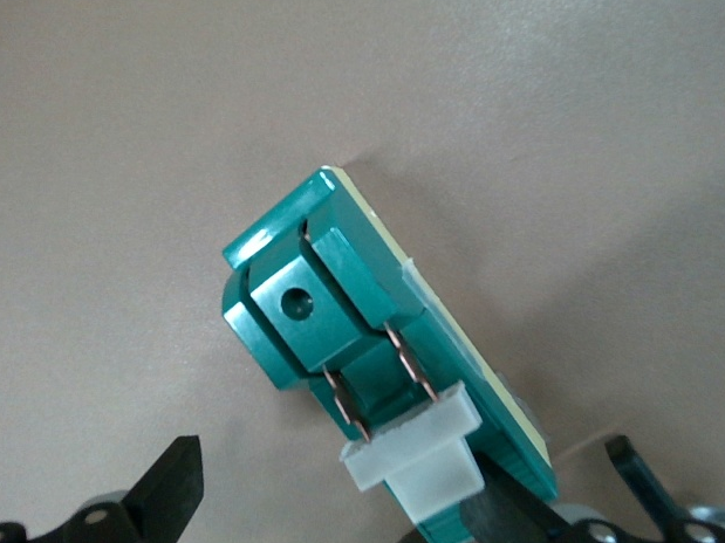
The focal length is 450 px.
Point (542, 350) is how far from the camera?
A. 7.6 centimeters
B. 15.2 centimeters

B

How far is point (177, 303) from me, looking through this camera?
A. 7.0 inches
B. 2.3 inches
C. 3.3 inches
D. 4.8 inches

A

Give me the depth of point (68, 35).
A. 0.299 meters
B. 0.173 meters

B

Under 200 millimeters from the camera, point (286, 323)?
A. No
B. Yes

B

